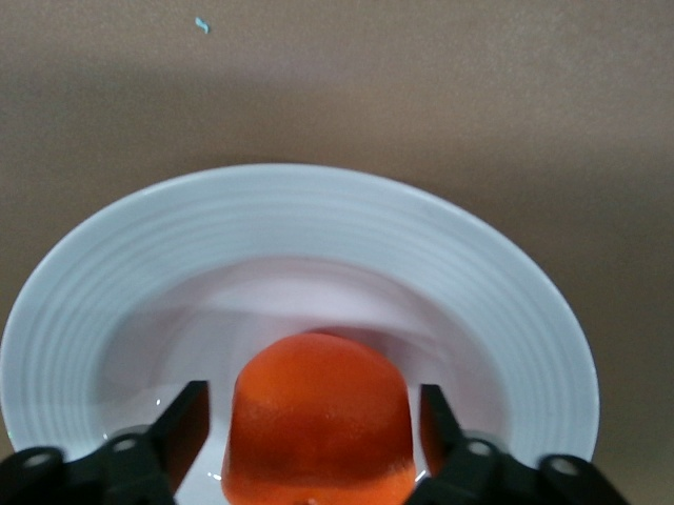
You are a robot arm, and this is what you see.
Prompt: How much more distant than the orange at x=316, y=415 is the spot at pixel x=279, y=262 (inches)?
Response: Roughly 1.0 inches.

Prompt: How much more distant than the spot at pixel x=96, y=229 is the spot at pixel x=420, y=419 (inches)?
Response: Roughly 1.1 inches.

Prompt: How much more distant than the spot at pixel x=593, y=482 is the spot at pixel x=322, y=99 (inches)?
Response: Roughly 1.5 inches.

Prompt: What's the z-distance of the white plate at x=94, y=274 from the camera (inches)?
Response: I'd say 5.2 inches.

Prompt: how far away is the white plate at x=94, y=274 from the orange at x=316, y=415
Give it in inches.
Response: Approximately 3.3 inches.

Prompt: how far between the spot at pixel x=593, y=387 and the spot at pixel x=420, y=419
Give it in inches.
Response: I'd say 2.3 inches.

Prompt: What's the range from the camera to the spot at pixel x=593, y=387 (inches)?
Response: Around 5.3 inches.

